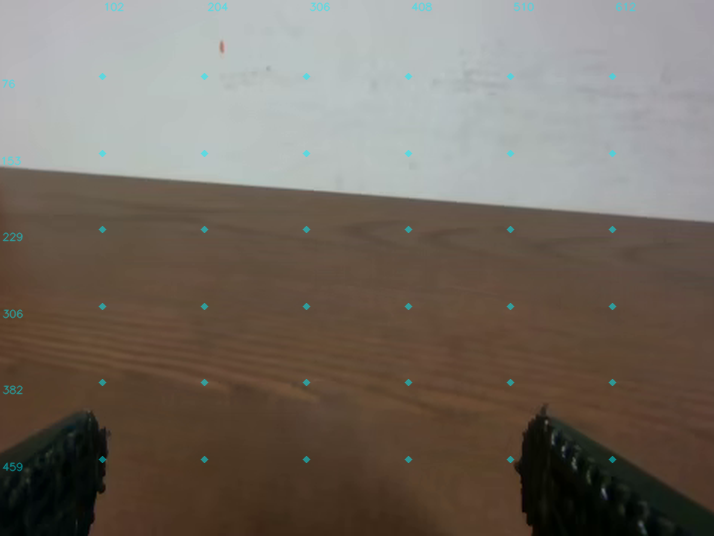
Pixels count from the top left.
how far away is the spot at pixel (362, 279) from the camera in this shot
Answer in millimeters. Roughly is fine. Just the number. 448
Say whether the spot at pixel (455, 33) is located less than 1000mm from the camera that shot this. yes
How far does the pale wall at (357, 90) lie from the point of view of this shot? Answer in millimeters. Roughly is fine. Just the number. 549
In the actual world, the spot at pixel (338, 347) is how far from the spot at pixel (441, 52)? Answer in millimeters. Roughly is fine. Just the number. 349
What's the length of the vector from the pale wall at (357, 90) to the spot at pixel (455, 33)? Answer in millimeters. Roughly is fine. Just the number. 117
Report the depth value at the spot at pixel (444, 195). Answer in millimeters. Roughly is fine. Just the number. 611
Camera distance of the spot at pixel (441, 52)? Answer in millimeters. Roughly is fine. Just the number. 527
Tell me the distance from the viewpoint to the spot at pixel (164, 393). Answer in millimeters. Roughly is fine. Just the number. 312
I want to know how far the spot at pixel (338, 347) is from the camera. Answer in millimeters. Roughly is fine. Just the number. 366
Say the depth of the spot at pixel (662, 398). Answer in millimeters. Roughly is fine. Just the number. 347
